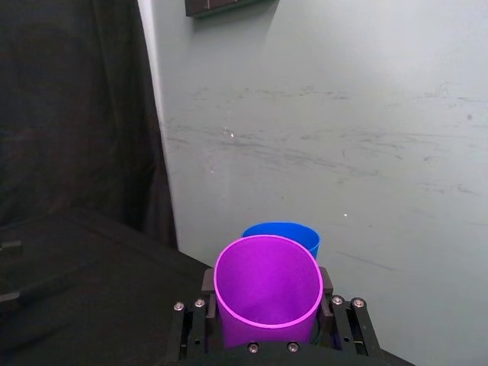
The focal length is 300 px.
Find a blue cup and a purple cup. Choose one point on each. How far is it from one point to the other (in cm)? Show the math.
Blue cup: at (293, 232), depth ≈ 27.4 cm
Purple cup: at (267, 294), depth ≈ 17.3 cm
Offset across the image ≈ 3.8 cm
Depth offset = 27.4 − 17.3 = 10.1 cm
Distance = √(offset across the image² + depth offset²) = √(3.8² + 10.1²) = 10.8 cm
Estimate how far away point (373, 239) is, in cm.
60.6
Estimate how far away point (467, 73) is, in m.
0.445
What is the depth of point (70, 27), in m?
0.744
